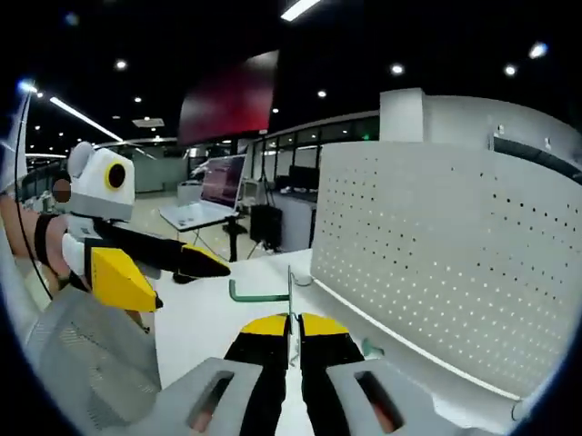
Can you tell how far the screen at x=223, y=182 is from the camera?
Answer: The screen at x=223, y=182 appears at a camera distance of 0.80 m.
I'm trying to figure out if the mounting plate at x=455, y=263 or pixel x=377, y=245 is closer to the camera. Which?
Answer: Of the mounting plate at x=455, y=263 and pixel x=377, y=245, the camera is closer to the mounting plate at x=455, y=263.
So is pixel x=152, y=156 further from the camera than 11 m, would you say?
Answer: No
